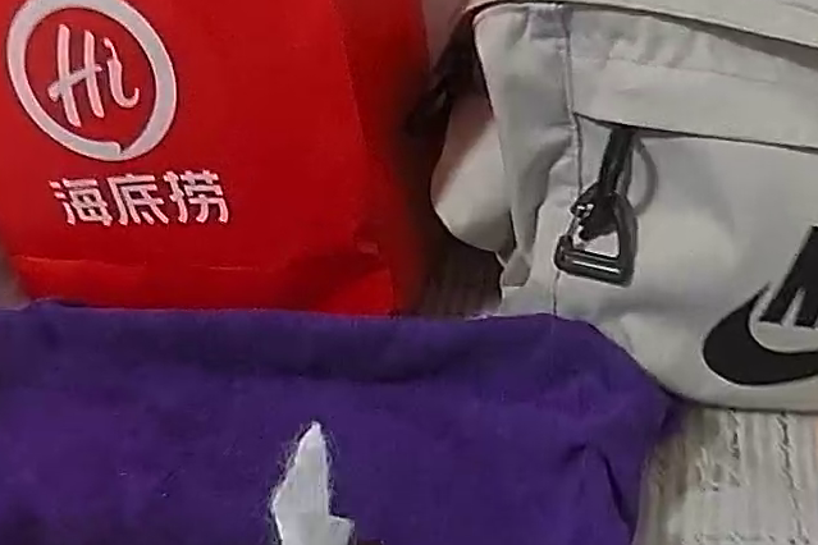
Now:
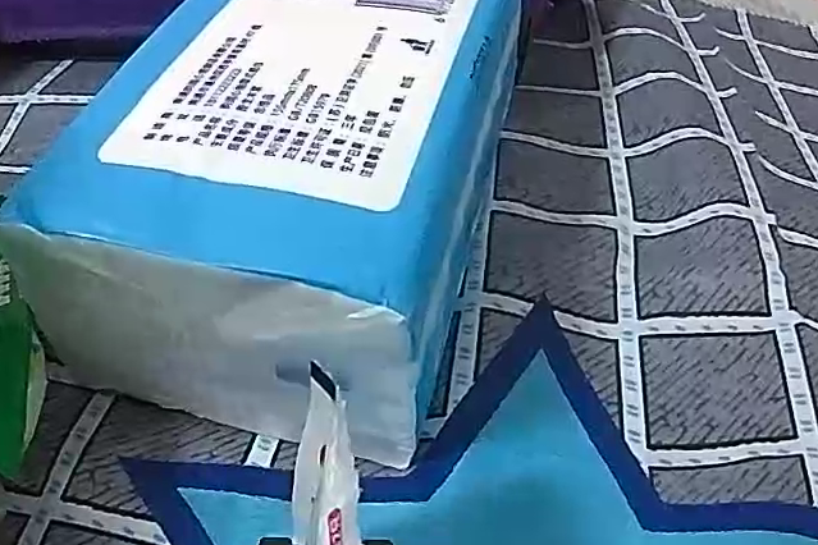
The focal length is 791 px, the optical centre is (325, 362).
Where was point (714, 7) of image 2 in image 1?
out of view
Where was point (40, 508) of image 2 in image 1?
out of view
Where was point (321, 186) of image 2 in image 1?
out of view
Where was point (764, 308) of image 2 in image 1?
out of view
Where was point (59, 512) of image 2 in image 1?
out of view
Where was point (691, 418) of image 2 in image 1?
out of view
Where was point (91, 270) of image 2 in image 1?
out of view
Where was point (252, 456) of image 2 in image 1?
out of view
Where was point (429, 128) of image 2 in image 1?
out of view
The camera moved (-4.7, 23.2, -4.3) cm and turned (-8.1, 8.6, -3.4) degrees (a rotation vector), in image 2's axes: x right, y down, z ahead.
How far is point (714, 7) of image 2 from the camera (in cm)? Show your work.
Match in image 1: out of view, so can't triangulate
Depth by eye ≈ 32.0 cm
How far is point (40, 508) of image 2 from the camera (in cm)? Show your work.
Match in image 1: out of view, so can't triangulate
Depth by eye ≈ 16.6 cm
